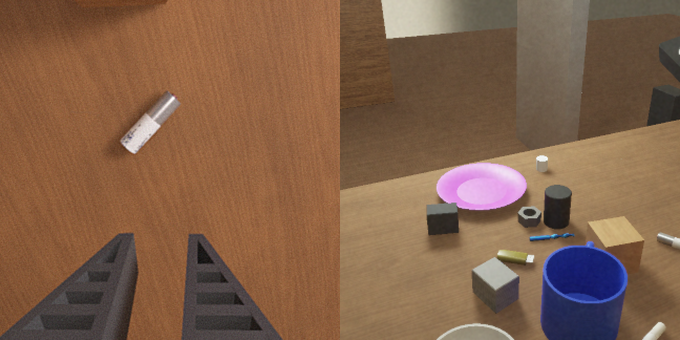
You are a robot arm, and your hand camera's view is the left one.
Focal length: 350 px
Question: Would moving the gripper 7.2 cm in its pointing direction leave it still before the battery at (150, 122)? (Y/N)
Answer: Y

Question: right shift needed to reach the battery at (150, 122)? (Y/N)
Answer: N

